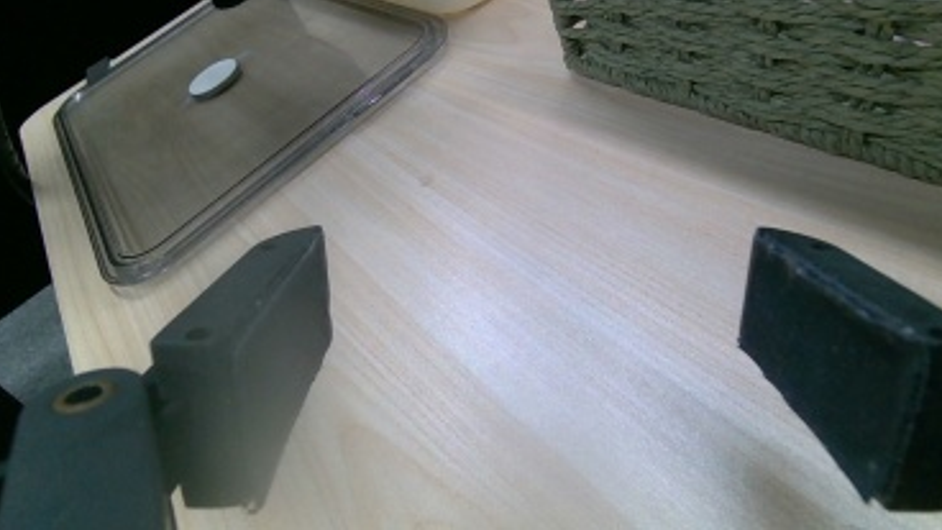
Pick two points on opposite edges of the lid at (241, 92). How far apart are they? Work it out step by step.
True size ≈ 20.2 cm
Endpoints: (83, 208), (366, 1)
Apparent size = √((366 - 83)² + (208 - 1)²) = 351 px
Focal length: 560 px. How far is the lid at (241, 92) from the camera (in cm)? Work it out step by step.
Depth = focal length × true size / apparent size = 560 × 20.2 / 351 = 32.2 cm
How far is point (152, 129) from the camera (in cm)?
34.8
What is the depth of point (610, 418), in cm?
13.8
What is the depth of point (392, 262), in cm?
20.0
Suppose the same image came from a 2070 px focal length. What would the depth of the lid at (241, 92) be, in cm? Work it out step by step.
Depth = focal length × true size / apparent size = 2070 × 20.2 / 351 = 119.1 cm
